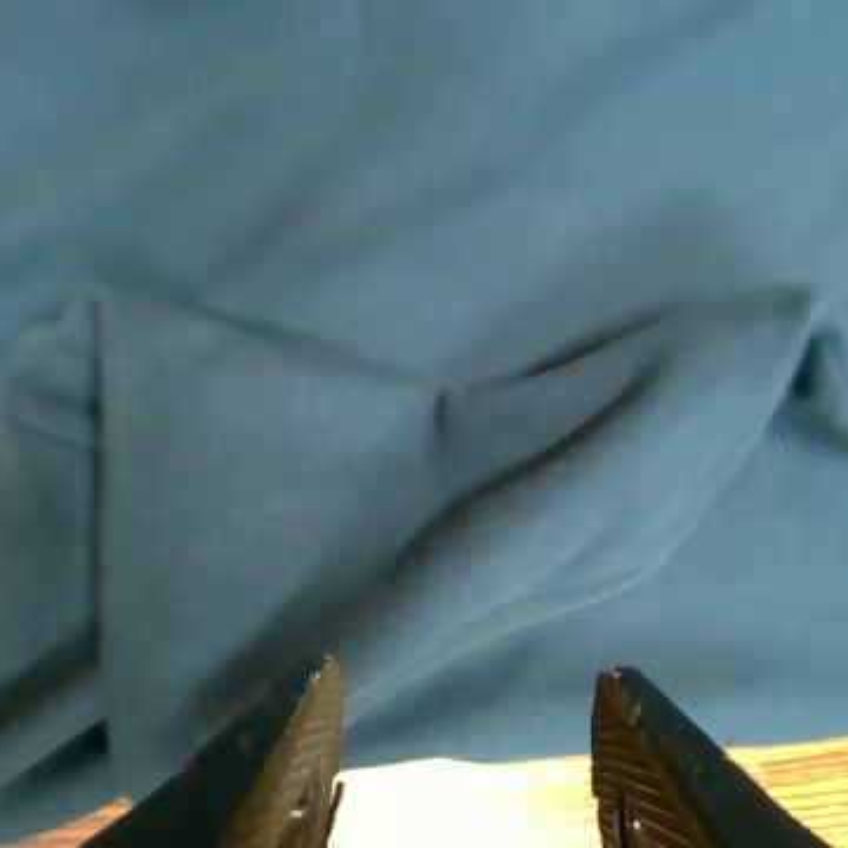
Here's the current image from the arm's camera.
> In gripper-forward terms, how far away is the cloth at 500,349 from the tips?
about 16.1 cm
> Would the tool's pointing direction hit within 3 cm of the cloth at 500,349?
yes
